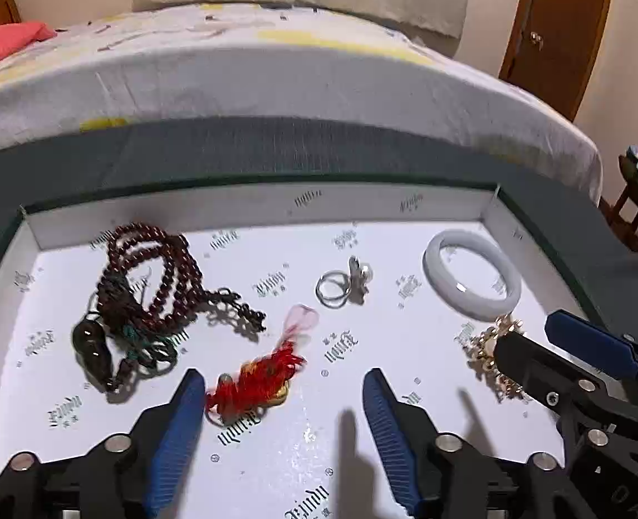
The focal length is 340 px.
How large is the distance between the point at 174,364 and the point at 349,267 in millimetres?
98

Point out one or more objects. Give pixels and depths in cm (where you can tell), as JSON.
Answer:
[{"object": "shallow white-lined box", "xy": [240, 516], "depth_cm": 9.5}, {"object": "red knotted charm", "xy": [254, 380], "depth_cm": 12.4}, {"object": "bed", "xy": [228, 71], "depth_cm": 36.1}, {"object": "white jade bangle", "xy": [471, 275]}, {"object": "wooden door", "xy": [557, 15]}, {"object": "pearl ring", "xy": [343, 282]}]

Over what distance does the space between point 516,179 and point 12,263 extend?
50.8 centimetres

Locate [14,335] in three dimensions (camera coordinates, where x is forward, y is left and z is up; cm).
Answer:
(12.1, 15.5, -3.5)

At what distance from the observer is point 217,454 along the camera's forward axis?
4.34 inches

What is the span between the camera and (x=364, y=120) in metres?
0.408

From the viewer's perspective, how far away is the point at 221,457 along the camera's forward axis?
110 millimetres

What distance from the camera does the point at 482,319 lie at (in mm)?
180

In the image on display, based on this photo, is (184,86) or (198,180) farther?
(184,86)

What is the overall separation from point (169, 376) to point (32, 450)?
0.074 m

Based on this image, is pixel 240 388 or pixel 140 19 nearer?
pixel 240 388

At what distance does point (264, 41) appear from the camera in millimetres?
366

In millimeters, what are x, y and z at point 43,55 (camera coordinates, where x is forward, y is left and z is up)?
(481, 596, 490)

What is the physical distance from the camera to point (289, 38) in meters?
0.408

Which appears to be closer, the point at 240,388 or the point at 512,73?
the point at 240,388

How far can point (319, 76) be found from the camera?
0.379 m

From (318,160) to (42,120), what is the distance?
1.278ft

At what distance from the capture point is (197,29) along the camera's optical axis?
1.734ft
